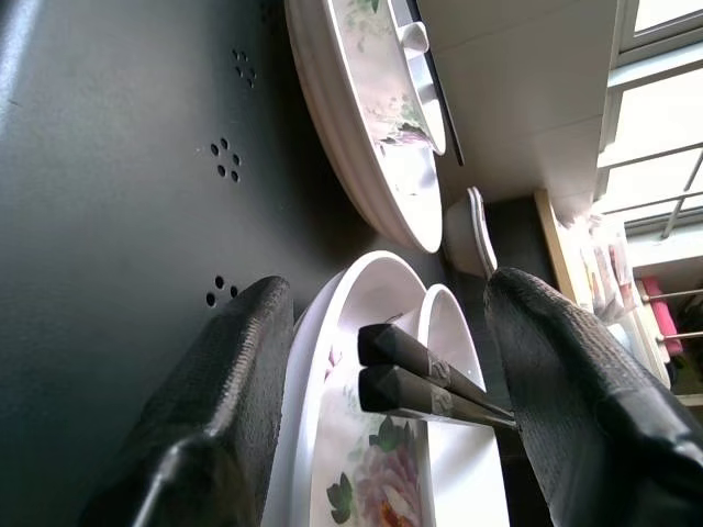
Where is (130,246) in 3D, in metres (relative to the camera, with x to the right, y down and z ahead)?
(-0.058, -0.003, 0.115)

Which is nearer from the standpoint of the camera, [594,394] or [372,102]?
[594,394]

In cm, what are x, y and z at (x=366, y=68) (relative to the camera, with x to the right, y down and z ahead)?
(0.8, -10.3, 23.6)

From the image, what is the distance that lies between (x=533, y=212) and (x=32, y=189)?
828 mm

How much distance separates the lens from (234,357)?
67 millimetres

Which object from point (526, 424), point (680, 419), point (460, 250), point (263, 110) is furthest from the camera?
point (460, 250)

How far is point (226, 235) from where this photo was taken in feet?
0.513

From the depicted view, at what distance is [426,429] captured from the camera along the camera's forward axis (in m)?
0.136

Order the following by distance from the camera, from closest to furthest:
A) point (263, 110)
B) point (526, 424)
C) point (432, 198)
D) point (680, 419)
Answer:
point (680, 419), point (526, 424), point (263, 110), point (432, 198)

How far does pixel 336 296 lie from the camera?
0.155m

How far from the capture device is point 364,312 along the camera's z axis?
0.206 meters

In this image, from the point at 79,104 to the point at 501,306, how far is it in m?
0.113

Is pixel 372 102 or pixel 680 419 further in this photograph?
pixel 372 102

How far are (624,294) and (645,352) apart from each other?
147 millimetres

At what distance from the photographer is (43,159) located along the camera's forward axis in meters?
0.098

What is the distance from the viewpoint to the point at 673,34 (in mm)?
649

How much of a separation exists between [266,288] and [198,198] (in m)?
0.062

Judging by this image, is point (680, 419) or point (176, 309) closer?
point (680, 419)

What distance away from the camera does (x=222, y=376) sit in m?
0.064

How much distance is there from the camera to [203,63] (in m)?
0.166

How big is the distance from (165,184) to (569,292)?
0.741m

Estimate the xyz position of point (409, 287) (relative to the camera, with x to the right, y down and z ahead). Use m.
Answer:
(0.028, 0.013, 0.215)
